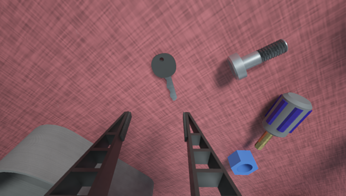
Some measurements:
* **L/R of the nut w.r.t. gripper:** Right
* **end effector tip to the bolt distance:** 8.8 cm
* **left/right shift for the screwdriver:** 11.7 cm to the right
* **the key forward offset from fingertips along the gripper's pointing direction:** 5.0 cm
